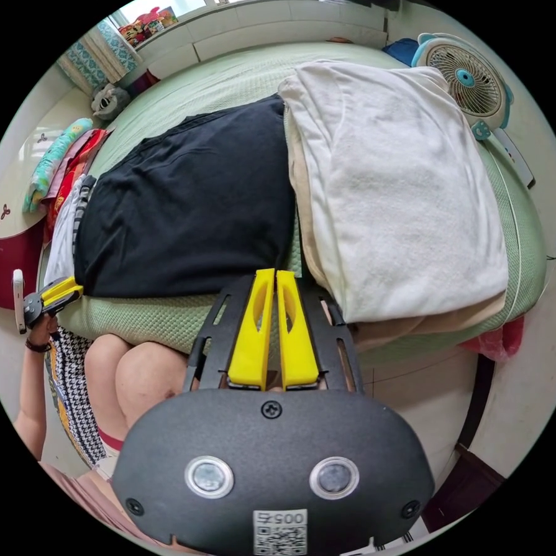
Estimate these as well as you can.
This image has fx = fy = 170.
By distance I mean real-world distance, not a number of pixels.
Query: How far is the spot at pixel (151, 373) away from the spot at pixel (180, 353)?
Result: Approximately 58 millimeters.
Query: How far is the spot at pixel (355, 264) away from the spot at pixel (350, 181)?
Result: Approximately 58 millimeters.
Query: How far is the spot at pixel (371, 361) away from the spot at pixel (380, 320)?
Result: Approximately 135 millimeters.
